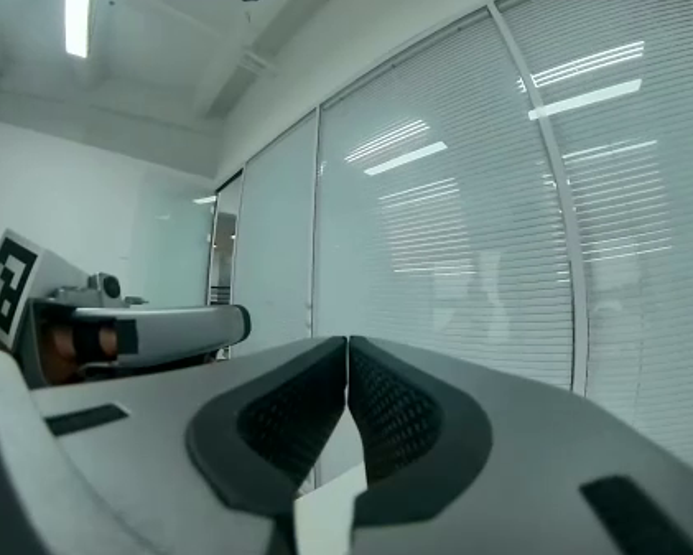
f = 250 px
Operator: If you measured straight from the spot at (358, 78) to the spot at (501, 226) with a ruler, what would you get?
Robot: 106.5 cm
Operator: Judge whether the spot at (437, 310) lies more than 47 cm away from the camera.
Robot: yes
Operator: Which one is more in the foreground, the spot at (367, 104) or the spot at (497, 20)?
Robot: the spot at (497, 20)
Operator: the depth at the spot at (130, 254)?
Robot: 209.0 cm
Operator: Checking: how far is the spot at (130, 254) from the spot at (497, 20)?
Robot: 327.4 cm
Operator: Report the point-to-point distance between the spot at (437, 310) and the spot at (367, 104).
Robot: 101.5 cm
